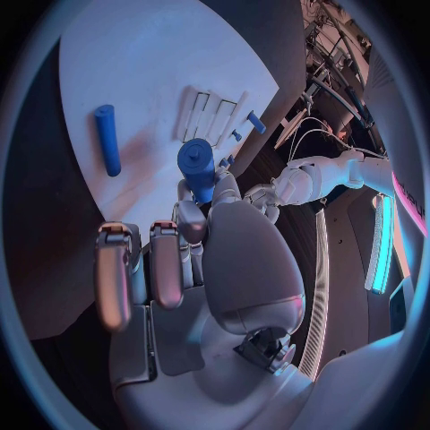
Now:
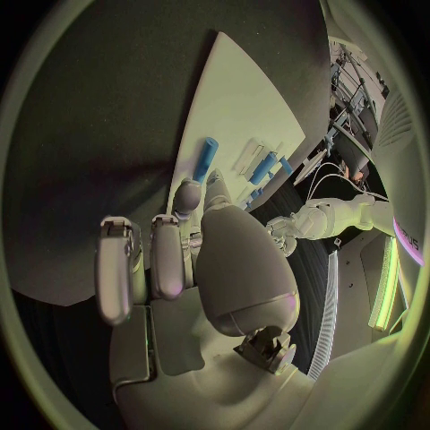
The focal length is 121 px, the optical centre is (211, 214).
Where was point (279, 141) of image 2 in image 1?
[241, 91]
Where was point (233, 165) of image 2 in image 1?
[172, 131]
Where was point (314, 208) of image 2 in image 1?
[297, 169]
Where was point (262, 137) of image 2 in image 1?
[209, 83]
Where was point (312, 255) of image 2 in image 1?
[299, 217]
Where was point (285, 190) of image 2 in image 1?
[265, 154]
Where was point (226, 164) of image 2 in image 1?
[158, 132]
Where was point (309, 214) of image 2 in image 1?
[291, 177]
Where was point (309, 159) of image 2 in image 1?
[288, 119]
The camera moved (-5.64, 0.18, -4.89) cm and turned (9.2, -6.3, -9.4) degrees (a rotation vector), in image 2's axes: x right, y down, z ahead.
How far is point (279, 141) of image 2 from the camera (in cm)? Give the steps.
In image 1: (241, 91)
Lens distortion: too large to triangulate
Estimated depth ≈ 21.8 cm
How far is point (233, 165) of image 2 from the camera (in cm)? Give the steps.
In image 1: (172, 131)
Lens distortion: too large to triangulate
Estimated depth ≈ 19.2 cm
